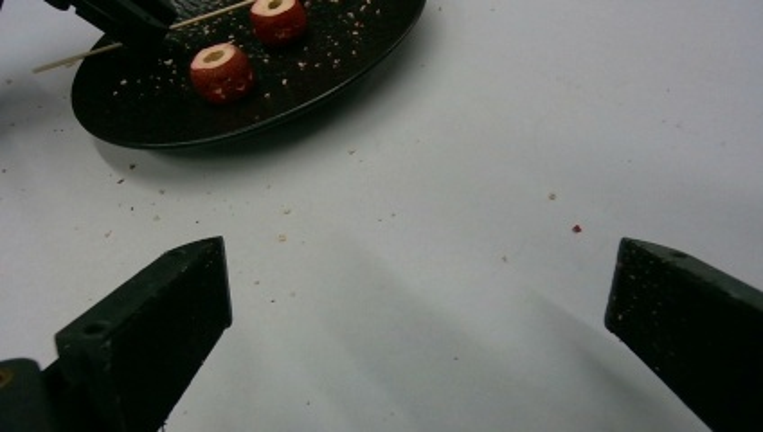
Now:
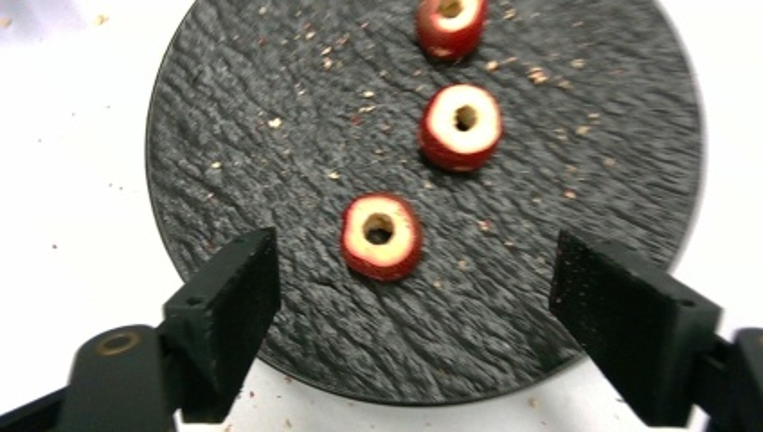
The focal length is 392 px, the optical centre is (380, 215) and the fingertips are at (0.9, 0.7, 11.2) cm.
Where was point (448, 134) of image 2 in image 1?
[264, 11]
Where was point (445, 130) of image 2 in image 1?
[262, 10]
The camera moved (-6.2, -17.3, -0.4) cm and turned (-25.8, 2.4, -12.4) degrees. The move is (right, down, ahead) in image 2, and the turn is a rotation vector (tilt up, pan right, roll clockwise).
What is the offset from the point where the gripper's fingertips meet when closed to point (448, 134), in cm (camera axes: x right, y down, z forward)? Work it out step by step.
Same point in image 1: (264, 11)
Lens distortion: small
Corrected for the turn = (264, 11) rotated by (25.8, -2.4, 12.4) degrees = (279, -358)
Shift in y = -358 - 134 = -492 px
Pixels from centre = -358 - 215 = -573 px
Depth = (focal length · move down - pixels from centre · move ahead) / shift = (392 · (-17.3) - (-573) · (-0.4)) / (-492) = (-6781.6 - 229.2) / (-492) = -7010.8 / (-492) = 14.2 cm
Right of the camera = (x - centre x) · depth / focal length = (448 - 380) · 14.2 / 392 = 2.5 cm
Down from the camera = (y - centre y) · depth / focal length = (134 - 215) · 14.2 / 392 = -2.9 cm
From the fingertips = (right, down, depth) - fingertips = (2.5, -2.9, 14.2) - (0.9, 0.7, 11.2) = (1.6, -3.6, 3.0) cm
Is that point where the fingertips would close? no
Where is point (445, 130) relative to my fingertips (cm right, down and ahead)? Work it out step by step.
Same point in image 1: (262, 10)
Lens distortion: small
Corrected for the turn = (262, 10) rotated by (25.8, -2.4, 12.4) degrees = (276, -361)
Shift in y = -361 - 130 = -491 px
Pixels from centre = -361 - 215 = -576 px
Depth = (focal length · move down - pixels from centre · move ahead) / shift = (392 · (-17.3) - (-576) · (-0.4)) / (-491) = (-6781.6 - 230.4) / (-491) = -7012 / (-491) = 14.3 cm
Right of the camera = (x - centre x) · depth / focal length = (445 - 380) · 14.3 / 392 = 2.4 cm
Down from the camera = (y - centre y) · depth / focal length = (130 - 215) · 14.3 / 392 = -3.1 cm
From the fingertips = (right, down, depth) - fingertips = (2.4, -3.1, 14.3) - (0.9, 0.7, 11.2) = (1.5, -3.8, 3.1) cm
Is that point where the fingertips would close? no
